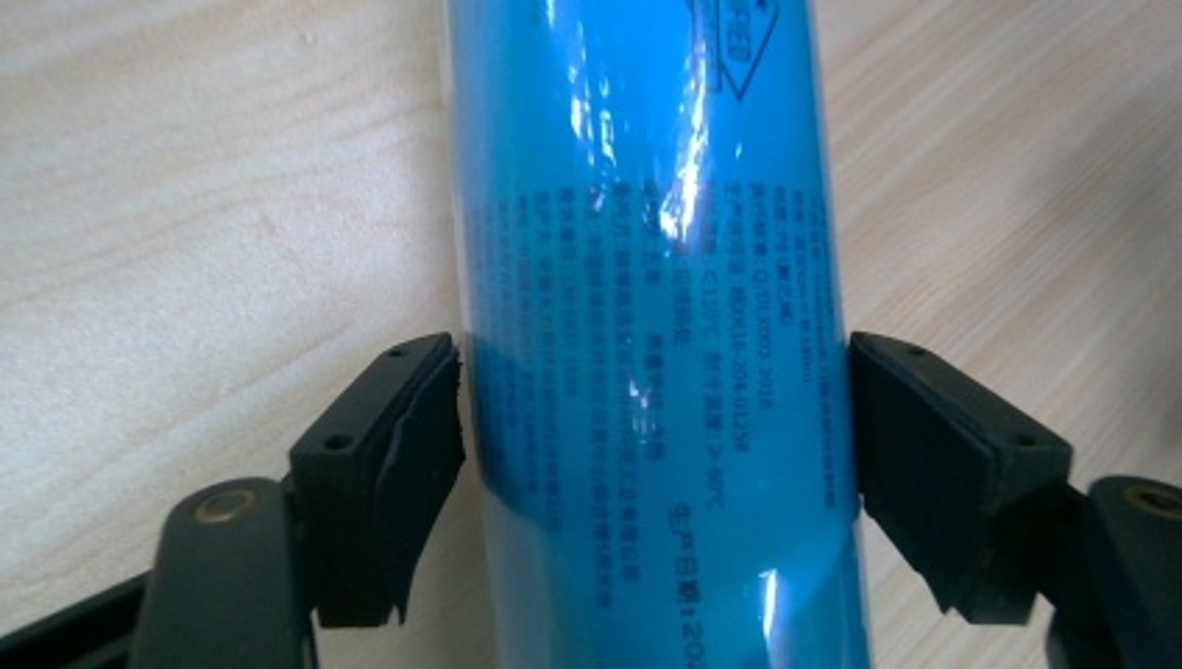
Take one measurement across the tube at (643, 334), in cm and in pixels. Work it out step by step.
Real span ≈ 4.6 cm
Edges: (469, 346), (839, 322)
Span in the image = √((839 - 469)² + (346 - 322)²) = 371 px
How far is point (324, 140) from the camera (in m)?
0.111
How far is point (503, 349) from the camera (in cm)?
7.2
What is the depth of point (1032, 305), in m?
0.179
